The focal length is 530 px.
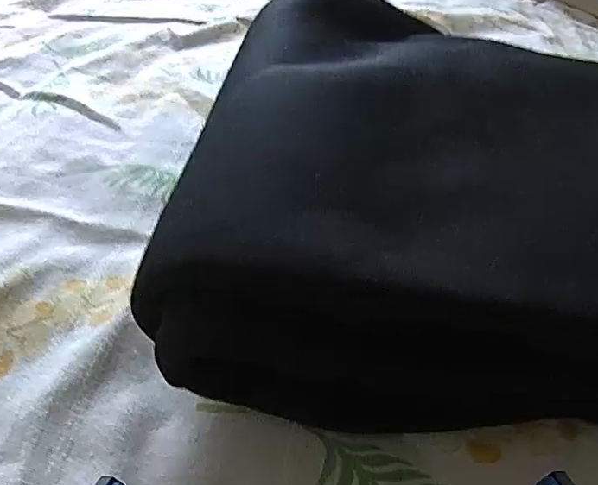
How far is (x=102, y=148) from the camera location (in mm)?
209

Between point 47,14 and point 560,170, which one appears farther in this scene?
point 47,14

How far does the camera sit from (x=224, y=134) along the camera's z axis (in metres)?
0.144

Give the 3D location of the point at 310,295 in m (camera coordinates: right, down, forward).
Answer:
(0.002, 0.011, 0.106)

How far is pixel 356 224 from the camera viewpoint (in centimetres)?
12.0

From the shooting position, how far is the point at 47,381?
131 mm

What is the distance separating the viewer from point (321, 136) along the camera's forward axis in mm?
145

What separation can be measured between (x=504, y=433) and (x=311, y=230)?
0.079 m

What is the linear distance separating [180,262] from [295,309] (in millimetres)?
26

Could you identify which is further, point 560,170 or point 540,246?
point 560,170

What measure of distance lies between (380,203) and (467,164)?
0.124 feet

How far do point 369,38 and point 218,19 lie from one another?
0.527 ft

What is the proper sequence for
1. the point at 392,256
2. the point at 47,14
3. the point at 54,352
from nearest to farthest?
the point at 392,256, the point at 54,352, the point at 47,14

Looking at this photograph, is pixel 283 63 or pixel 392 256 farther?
pixel 283 63

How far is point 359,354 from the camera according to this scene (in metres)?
0.110

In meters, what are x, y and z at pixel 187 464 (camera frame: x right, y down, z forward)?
(-0.028, 0.053, 0.120)

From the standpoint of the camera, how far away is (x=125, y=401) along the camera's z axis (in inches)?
5.11

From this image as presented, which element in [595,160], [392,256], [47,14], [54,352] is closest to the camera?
[392,256]

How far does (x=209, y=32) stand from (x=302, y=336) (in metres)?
0.267

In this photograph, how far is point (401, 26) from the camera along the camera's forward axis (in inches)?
9.72

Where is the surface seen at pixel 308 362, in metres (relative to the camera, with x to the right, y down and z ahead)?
(0.002, 0.025, 0.110)

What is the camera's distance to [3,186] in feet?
0.608

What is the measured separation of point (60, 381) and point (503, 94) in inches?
7.12
